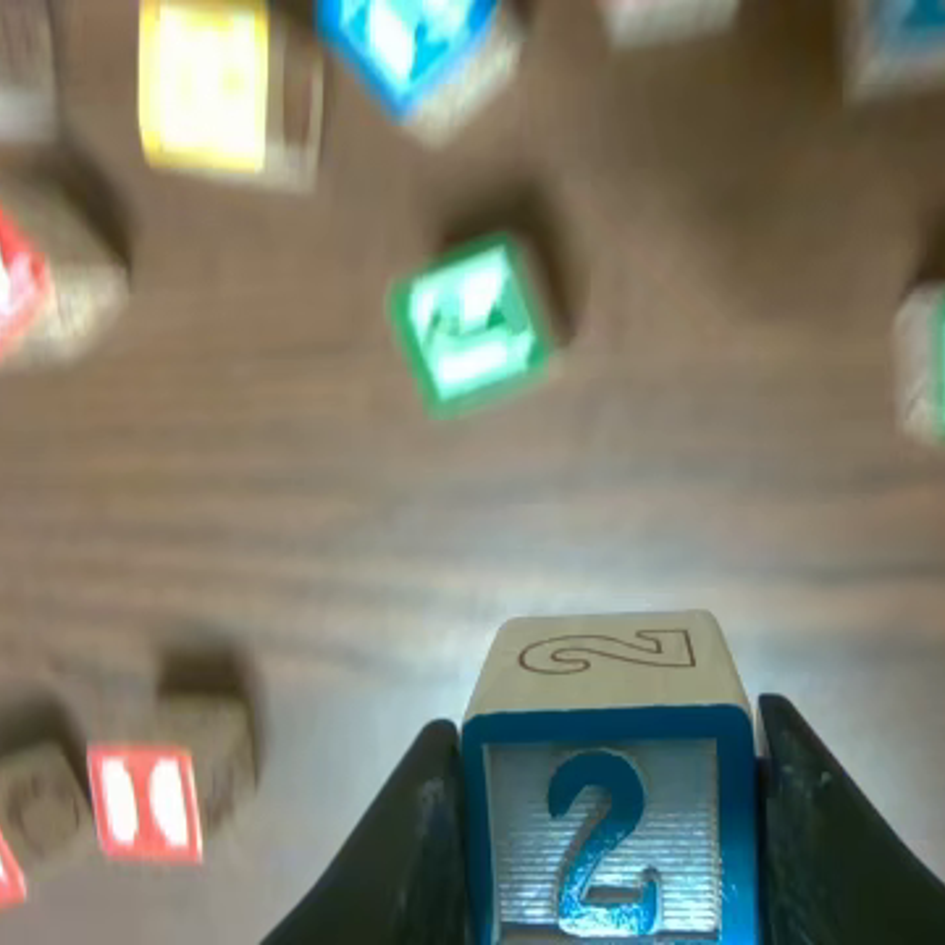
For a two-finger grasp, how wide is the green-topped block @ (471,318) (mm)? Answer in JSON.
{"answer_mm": 33}
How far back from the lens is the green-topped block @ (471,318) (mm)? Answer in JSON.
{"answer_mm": 191}
